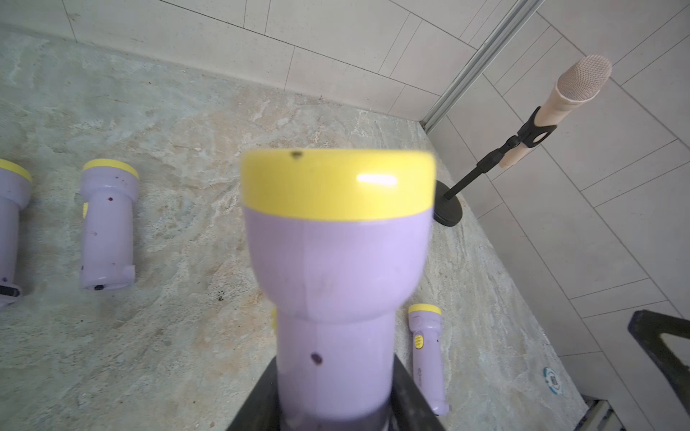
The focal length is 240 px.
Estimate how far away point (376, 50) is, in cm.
51.9
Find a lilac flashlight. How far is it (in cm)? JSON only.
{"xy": [109, 177], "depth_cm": 24.3}
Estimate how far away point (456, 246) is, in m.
0.500
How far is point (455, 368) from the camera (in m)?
0.359
